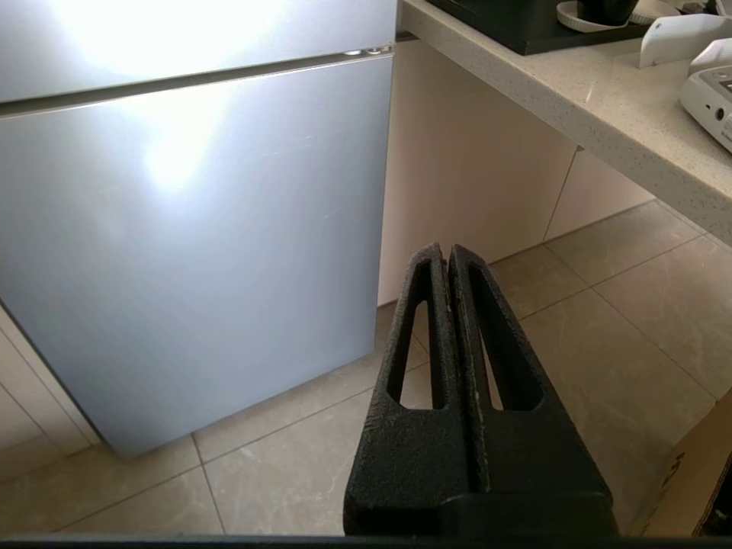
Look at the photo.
Depth comparison between the spot at pixel x=37, y=31 and the spot at pixel x=130, y=133: which is farther? Reply in plain English. Answer: The spot at pixel x=130, y=133 lies farther out.
Depth comparison between the spot at pixel x=61, y=256 and the spot at pixel x=374, y=134: which is farther? Reply in plain English. Answer: The spot at pixel x=374, y=134 lies farther out.
Depth comparison between the spot at pixel x=255, y=443 and the spot at pixel x=136, y=192: which is farther? Reply in plain English. Answer: The spot at pixel x=255, y=443 lies farther out.
Determine the distance from the spot at pixel x=61, y=256 to the spot at pixel x=130, y=133. Give it in inches. Reply in plain English. Answer: Roughly 8.2 in in a straight line.
